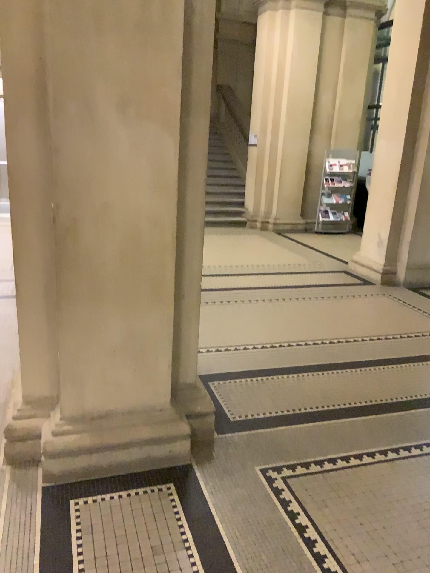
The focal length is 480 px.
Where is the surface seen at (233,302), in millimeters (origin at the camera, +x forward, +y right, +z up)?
(4984, 197, -230)

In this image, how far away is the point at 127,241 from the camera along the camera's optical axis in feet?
7.05

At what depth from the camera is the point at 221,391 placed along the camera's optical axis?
320cm

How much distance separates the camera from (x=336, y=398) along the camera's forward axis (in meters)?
3.19

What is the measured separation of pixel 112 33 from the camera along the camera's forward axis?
1.89 meters

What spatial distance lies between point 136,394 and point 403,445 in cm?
154

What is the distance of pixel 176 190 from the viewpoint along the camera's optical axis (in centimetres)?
231

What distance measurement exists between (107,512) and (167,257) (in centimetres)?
116

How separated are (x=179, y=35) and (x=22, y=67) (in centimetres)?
68

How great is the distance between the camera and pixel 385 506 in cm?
223

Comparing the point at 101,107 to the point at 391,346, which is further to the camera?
the point at 391,346

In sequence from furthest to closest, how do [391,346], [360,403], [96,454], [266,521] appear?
[391,346], [360,403], [96,454], [266,521]

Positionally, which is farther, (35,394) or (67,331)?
(35,394)

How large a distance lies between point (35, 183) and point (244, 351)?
2249 millimetres

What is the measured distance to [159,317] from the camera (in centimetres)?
228

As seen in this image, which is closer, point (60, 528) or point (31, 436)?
point (60, 528)

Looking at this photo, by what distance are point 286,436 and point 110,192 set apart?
1674mm

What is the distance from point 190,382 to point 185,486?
56 cm

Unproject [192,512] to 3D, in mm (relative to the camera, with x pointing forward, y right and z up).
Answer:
(2117, -96, -1034)

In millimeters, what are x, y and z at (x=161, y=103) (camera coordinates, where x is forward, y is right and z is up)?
(2037, -226, 759)

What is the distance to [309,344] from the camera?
4.04m

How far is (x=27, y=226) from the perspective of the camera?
2.16 metres

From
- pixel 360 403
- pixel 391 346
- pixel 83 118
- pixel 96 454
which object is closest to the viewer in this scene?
pixel 83 118
